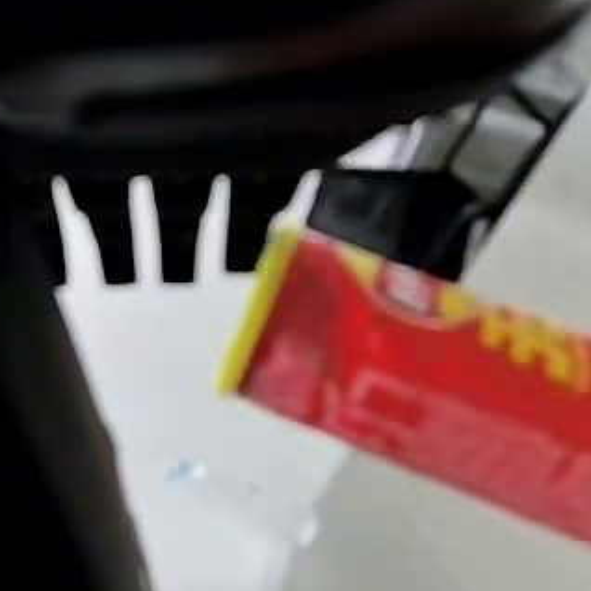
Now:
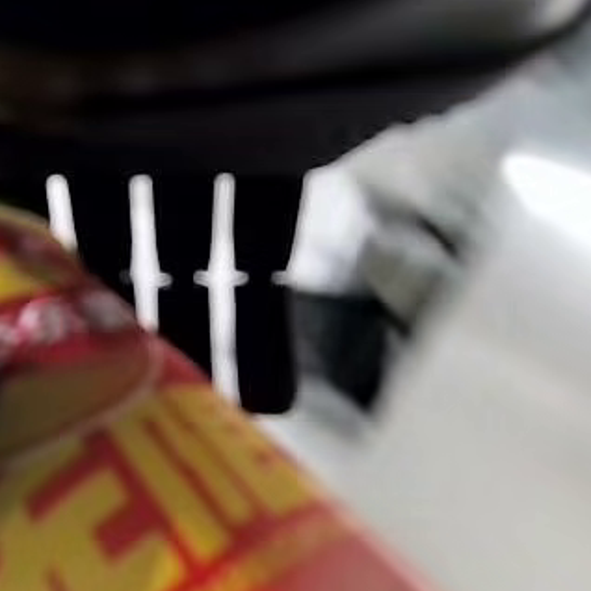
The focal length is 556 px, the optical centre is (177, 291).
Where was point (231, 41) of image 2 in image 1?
on the gripper
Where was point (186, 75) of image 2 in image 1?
on the gripper
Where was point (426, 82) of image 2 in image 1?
on the gripper
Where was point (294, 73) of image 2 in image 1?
on the gripper
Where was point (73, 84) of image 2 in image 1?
on the gripper
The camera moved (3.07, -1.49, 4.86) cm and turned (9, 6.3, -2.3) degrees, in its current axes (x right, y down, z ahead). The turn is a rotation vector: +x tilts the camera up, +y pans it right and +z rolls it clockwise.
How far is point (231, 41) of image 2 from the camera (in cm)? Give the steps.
Same point in image 1: it moves with the camera, so can't triangulate
Estimated depth ≈ 5.3 cm
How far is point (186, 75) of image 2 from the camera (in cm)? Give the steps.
Same point in image 1: it moves with the camera, so can't triangulate
Estimated depth ≈ 5.6 cm
